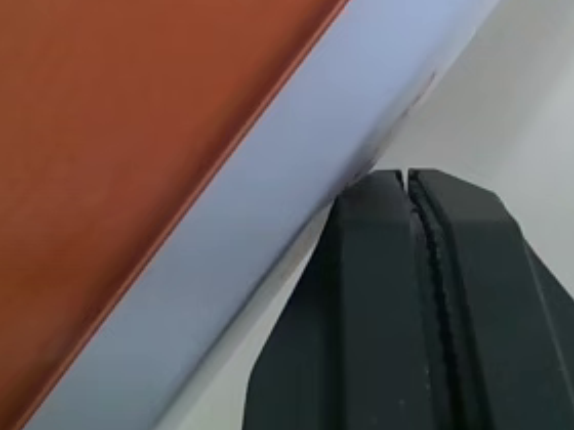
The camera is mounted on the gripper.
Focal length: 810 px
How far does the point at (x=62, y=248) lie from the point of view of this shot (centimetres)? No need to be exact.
9

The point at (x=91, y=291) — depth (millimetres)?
88

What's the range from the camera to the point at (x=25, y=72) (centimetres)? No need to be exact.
9

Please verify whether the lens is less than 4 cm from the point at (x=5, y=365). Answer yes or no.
No.

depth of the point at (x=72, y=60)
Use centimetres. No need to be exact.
9

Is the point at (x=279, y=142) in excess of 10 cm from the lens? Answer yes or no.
No.

